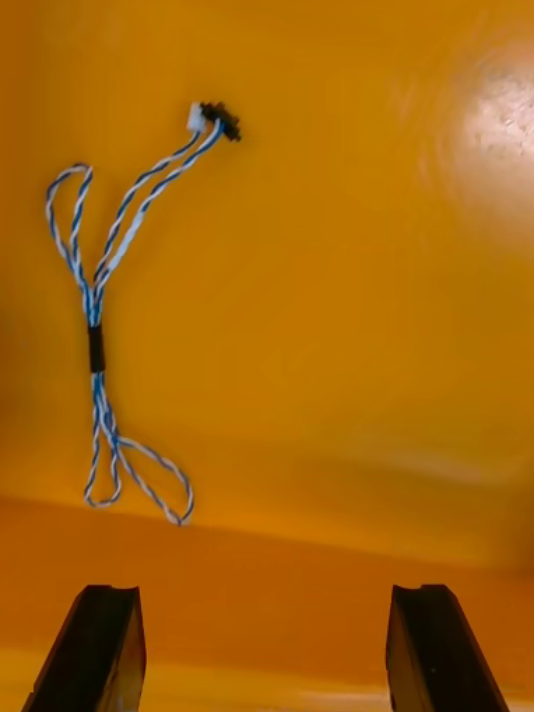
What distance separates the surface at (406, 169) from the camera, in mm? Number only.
189

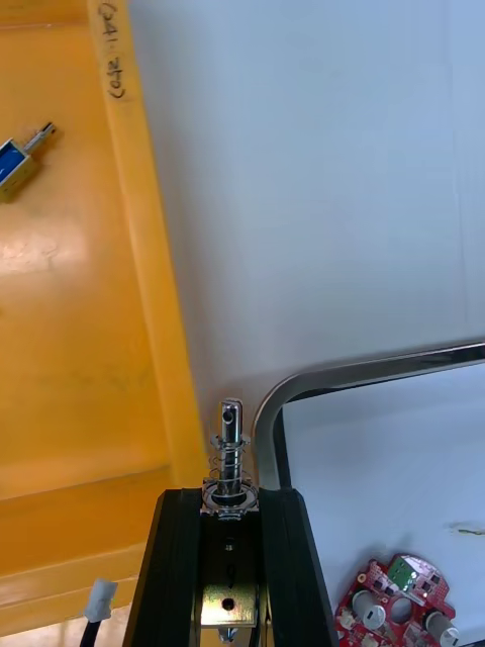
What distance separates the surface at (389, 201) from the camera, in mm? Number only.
259

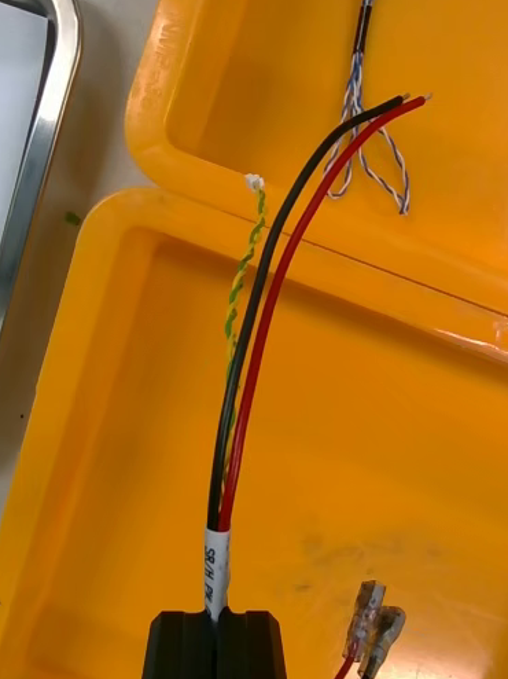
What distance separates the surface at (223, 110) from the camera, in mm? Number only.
263

